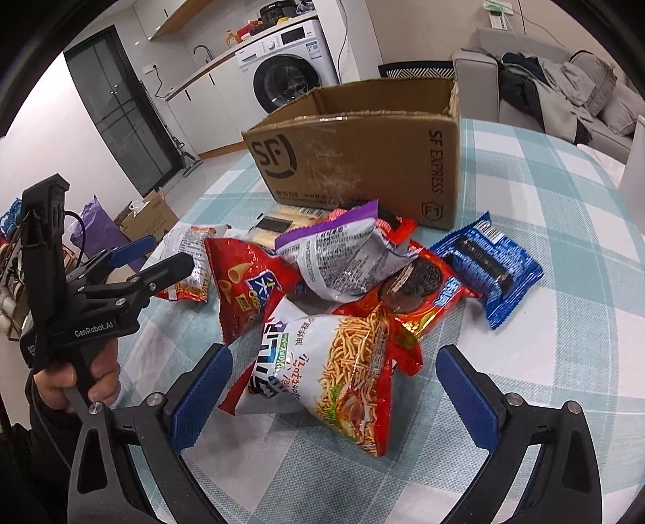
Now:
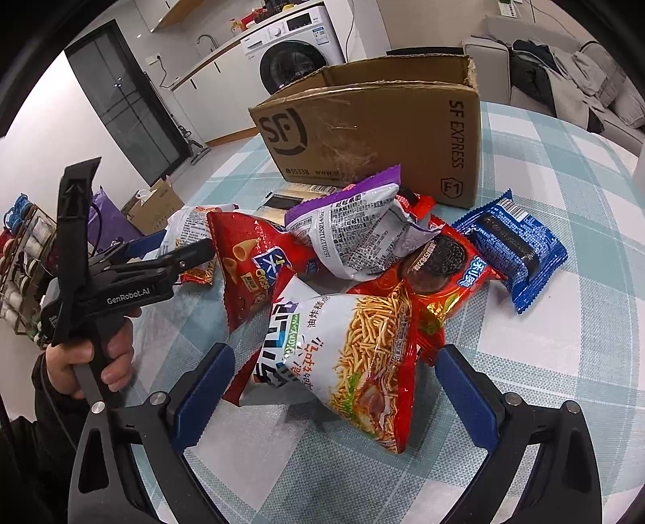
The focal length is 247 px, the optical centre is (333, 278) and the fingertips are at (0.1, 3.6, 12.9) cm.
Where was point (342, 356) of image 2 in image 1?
[325, 370]
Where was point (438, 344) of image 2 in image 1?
[417, 357]
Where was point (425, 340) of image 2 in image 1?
[404, 354]
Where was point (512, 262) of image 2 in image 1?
[485, 282]
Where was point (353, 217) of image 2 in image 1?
[335, 247]
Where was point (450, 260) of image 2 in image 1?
[426, 282]
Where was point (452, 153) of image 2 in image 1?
[432, 179]
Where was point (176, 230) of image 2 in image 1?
[173, 249]
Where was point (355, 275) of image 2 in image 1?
[339, 296]
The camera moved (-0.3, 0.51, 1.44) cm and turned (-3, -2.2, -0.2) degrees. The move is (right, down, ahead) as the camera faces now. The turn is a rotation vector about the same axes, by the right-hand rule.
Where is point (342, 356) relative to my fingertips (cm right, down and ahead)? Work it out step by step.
Match in image 1: (325, 370)
Lens distortion: small
Corrected for the turn = (325, 370) rotated by (3, 2.2, 0.2) degrees = (334, 355)
Parallax in x = 334 - 342 = -8 px, too small to triangulate
Estimated depth ≈ 9.4 cm
Right of the camera = (x - centre x) * depth / focal length = (342 - 333) * 9.4 / 247 = 0.3 cm
Down from the camera = (y - centre y) * depth / focal length = (356 - 278) * 9.4 / 247 = 3.0 cm
Offset = (right, down, depth) - fingertips = (0.3, 3.0, 9.4) - (0.1, 3.6, 12.9) = (0.2, -0.6, -3.5) cm
Between the fingers? maybe
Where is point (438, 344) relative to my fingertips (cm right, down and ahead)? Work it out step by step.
Match in image 1: (417, 357)
Lens distortion: too large to triangulate
Estimated depth ≈ 11.7 cm
Right of the camera ≈ 5.4 cm
Down from the camera ≈ 3.4 cm
Offset = (right, down, depth) - fingertips = (5.4, 3.4, 11.7) - (0.1, 3.6, 12.9) = (5.3, -0.2, -1.2) cm
Between the fingers? no
